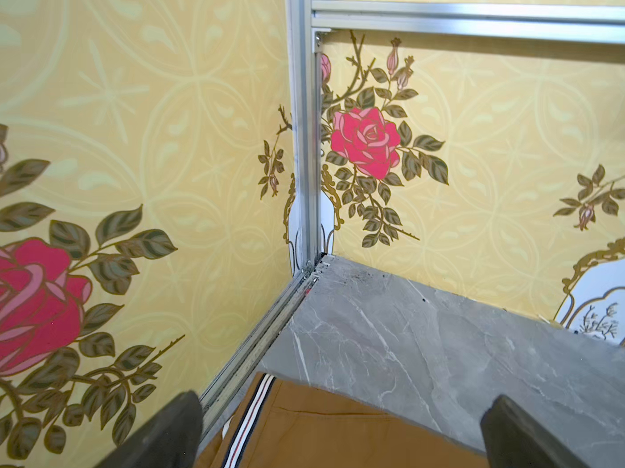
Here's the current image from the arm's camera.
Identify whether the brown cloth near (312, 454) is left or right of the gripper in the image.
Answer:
The brown cloth near (312, 454)? left.
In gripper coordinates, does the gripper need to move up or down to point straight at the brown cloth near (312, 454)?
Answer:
It's down in the gripper's frame.
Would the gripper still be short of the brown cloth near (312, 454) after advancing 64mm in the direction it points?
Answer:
Yep
